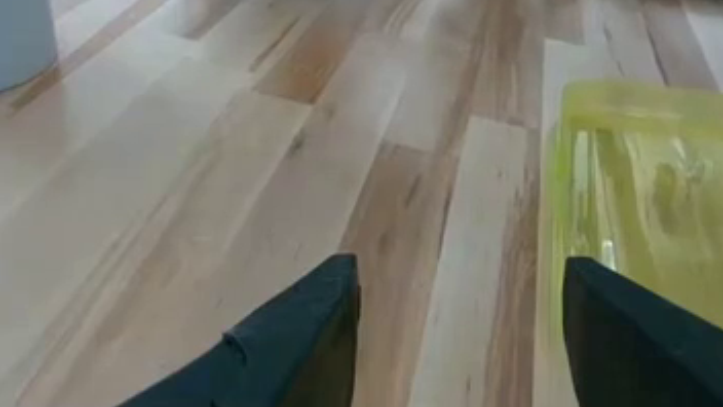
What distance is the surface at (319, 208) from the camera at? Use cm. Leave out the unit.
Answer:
30.7
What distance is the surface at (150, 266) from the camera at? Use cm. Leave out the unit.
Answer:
26.7
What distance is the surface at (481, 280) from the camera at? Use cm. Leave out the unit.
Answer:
28.1
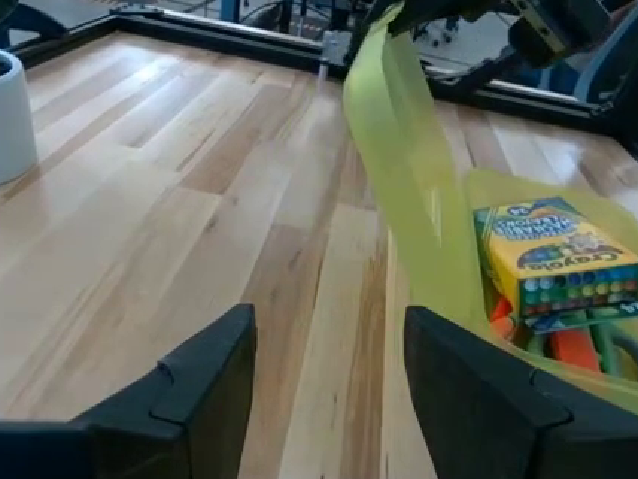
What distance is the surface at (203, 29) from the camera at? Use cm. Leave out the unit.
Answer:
72.3
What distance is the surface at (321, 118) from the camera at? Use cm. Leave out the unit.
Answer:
54.9
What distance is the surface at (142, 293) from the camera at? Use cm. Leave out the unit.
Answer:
27.0
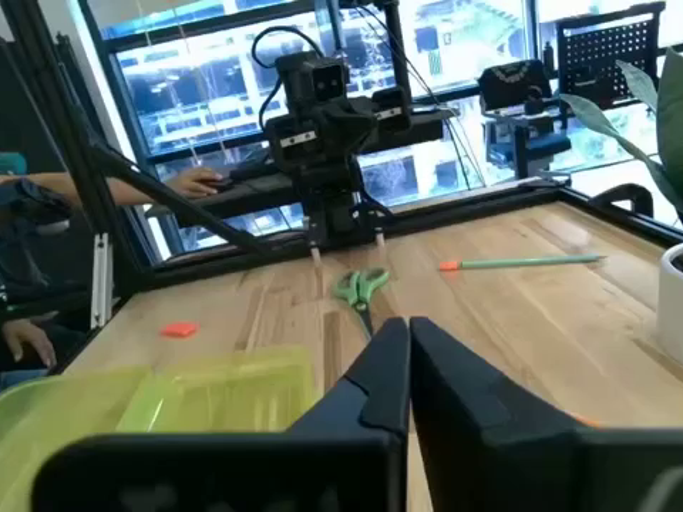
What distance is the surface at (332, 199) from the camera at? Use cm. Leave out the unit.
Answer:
74.3
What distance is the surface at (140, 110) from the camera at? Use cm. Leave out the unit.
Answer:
262.2
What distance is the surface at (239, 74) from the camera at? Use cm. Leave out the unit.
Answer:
259.4
